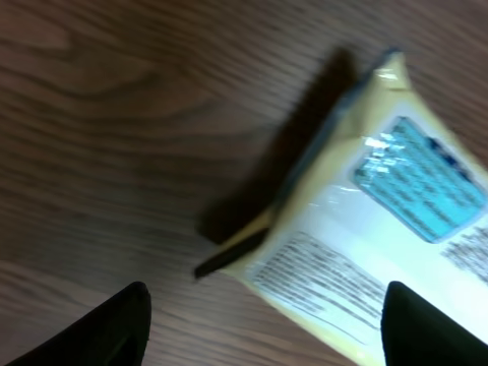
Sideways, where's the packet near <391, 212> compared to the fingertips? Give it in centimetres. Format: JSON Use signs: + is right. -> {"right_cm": 6}
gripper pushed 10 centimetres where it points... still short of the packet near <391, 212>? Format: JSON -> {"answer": false}
